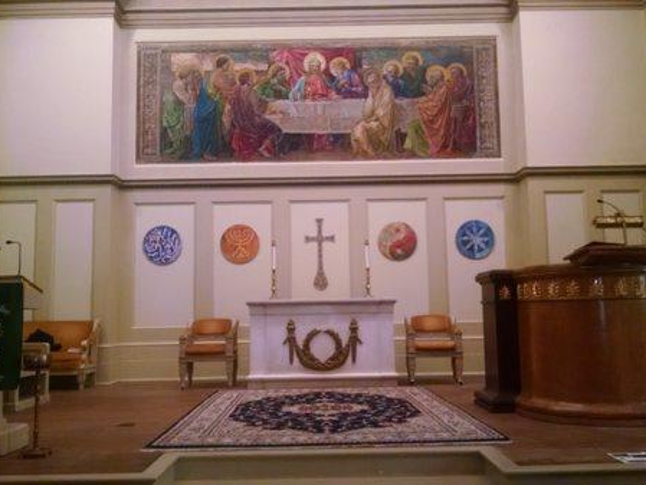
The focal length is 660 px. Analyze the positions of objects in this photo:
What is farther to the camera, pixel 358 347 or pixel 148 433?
pixel 358 347

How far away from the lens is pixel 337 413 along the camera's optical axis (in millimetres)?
5868

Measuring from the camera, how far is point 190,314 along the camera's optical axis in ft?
33.5

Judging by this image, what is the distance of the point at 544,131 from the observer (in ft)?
33.4

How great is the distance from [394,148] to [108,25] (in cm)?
484

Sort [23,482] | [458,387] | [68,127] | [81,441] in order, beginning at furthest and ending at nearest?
[68,127] > [458,387] > [81,441] > [23,482]

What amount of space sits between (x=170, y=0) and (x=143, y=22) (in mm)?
575

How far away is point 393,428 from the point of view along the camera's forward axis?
16.7 feet

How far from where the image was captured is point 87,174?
10004 millimetres

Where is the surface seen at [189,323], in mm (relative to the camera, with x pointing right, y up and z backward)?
(-2050, -1234, -10165)

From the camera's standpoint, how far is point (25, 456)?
426 centimetres

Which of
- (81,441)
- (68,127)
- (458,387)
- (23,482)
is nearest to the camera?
(23,482)

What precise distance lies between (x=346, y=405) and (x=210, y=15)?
23.3 feet

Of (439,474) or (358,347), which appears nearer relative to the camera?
(439,474)

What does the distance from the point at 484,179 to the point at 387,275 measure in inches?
84.7

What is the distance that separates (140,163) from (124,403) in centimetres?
450

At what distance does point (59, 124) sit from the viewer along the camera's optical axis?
10.1 meters

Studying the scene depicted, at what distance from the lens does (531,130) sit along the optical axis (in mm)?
10182

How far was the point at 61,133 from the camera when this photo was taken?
33.2 ft

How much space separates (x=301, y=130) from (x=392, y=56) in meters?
1.90

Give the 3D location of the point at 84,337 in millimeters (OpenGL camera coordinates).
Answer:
(-3403, -1353, -9450)

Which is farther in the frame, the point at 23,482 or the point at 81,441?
the point at 81,441

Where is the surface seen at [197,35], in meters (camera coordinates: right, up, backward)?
(-2.03, 3.37, -10.78)
